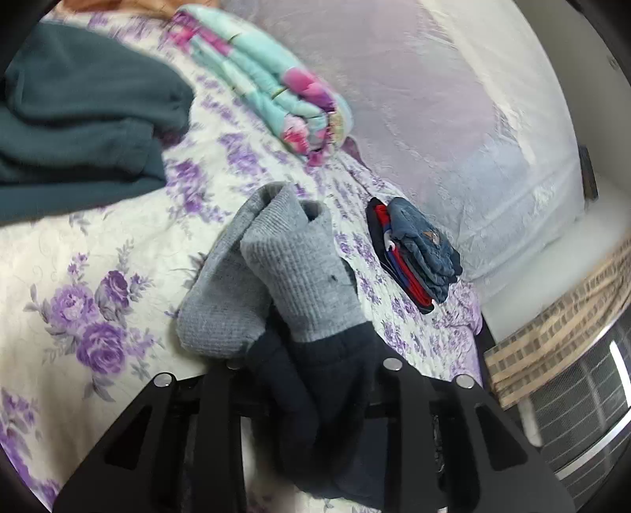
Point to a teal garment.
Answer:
[79, 118]

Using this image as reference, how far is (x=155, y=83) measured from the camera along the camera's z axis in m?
0.10

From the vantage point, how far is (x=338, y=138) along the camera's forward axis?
352 millimetres

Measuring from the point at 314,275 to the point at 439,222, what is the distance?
0.84 m

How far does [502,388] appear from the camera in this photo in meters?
0.65

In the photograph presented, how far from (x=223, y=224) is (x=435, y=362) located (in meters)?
0.48

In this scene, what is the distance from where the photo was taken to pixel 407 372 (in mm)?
73

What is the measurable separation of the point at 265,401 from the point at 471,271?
3.509ft

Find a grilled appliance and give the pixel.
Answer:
[584,395]

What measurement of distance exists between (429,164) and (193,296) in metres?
0.81

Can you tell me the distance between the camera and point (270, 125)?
320mm

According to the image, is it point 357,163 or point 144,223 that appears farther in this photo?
point 357,163

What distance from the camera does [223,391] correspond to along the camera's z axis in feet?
0.21

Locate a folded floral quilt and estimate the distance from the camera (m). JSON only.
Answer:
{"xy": [268, 87], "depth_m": 0.304}

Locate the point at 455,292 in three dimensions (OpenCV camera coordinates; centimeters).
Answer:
(57.4, 13.2, 85.2)

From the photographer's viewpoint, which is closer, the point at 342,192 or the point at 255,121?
the point at 255,121

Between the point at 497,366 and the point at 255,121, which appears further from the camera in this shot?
the point at 497,366

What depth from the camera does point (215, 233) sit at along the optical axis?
0.446ft

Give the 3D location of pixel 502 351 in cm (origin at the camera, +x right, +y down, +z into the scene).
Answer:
(74.4, 36.1, 68.4)

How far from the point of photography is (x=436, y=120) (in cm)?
61.4
